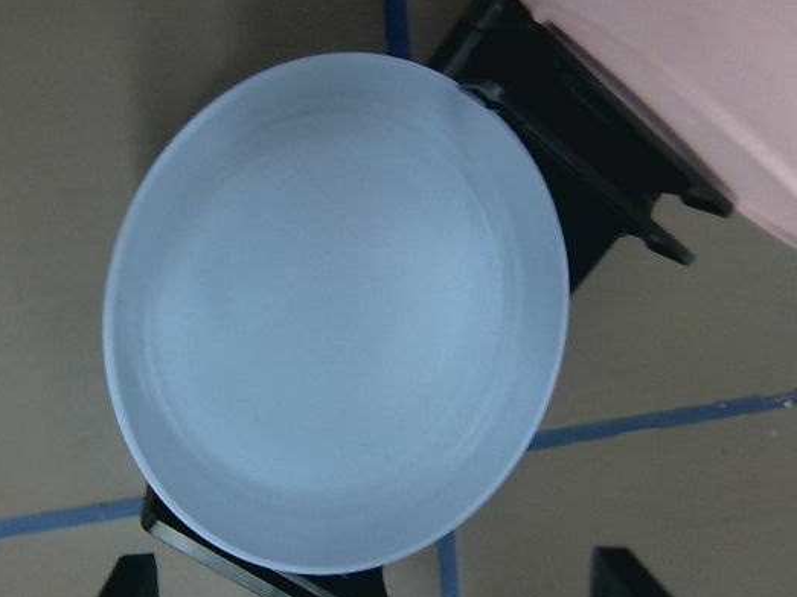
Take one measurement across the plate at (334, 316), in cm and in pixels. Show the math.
Real size ~ 20.0 cm
Edge pixels: (218, 546), (451, 81)
Size in pixels = sqrt((451 - 218)**2 + (546 - 81)**2) = 520 px
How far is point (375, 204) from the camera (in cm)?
30.2
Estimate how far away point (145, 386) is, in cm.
28.7
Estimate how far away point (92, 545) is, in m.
0.35
